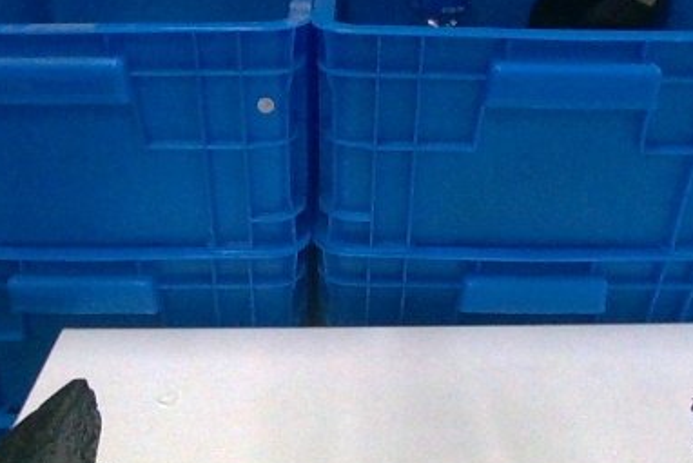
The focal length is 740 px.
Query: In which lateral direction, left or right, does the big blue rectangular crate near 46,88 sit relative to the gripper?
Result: Left
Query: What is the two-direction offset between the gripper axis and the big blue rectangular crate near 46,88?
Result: Left: 18.4 centimeters and down: 7.2 centimeters
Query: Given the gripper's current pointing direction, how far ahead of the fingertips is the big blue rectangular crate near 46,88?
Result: 34.7 centimeters
